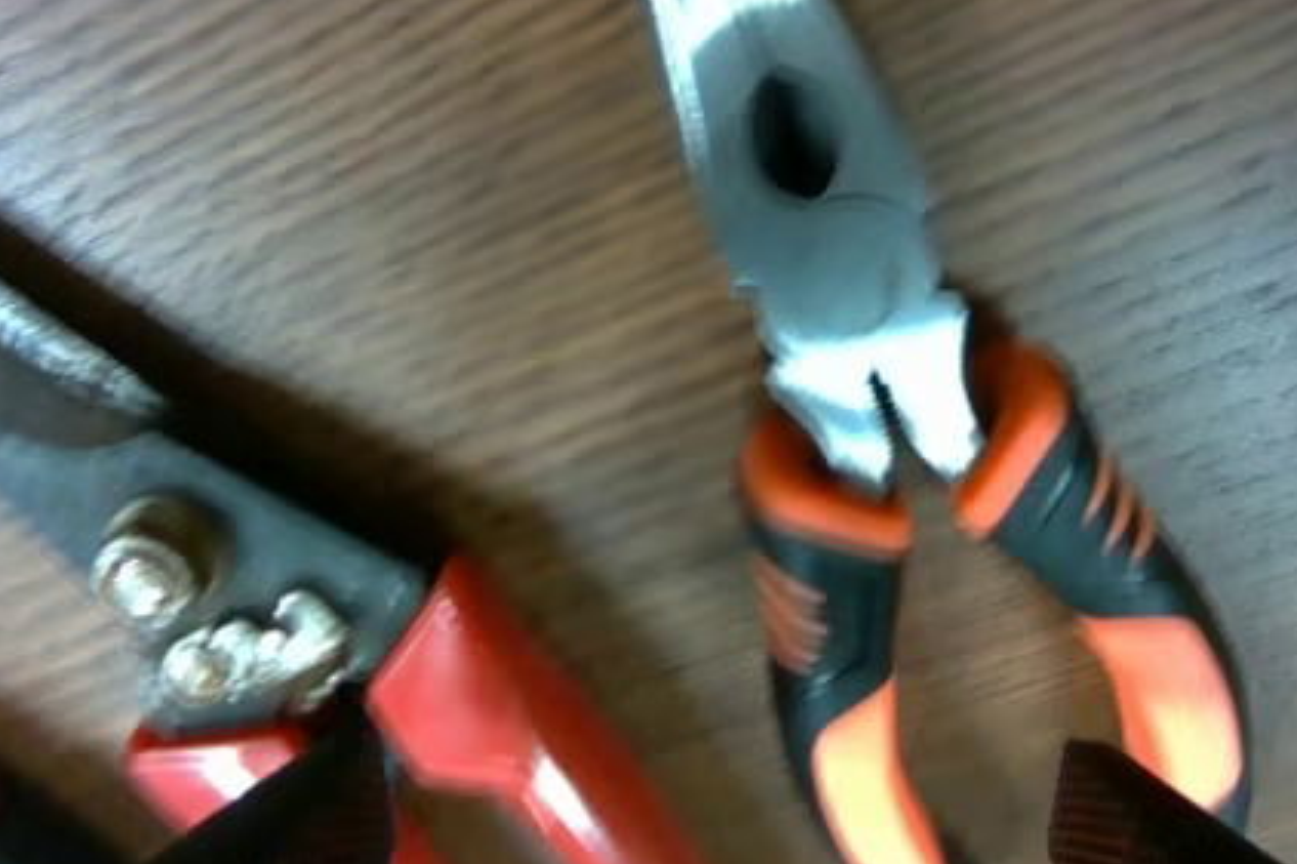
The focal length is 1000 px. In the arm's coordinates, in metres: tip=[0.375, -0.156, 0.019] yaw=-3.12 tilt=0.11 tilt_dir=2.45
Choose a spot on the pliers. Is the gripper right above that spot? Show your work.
Pliers: at (794, 142)
Spot straight below the gripper: (698, 582)
Gap right in the image ~ 0.008 m
Gap up in the image ~ 0.055 m
Image right, in the arm's axes = (cos(yaw), sin(yaw)) = (cos(-3.12), sin(-3.12)) = (-1.000, -0.022)
Image up, in the arm's axes = (-sin(yaw), cos(yaw)) = (0.022, -1.000)
Move = gap right * image right + gap up * image up = 0.008 * (-1.000, -0.022) + 0.055 * (0.022, -1.000) = (-0.007, -0.055) m
New position = tip + move = (0.375, -0.156) + (-0.007, -0.055) = (0.368, -0.211) m
Length of the move = sqrt((-0.007)**2 + (-0.055)**2) = 0.055 m
Lined up (within 0.02 m)? 0.055 >= 0.02, so no
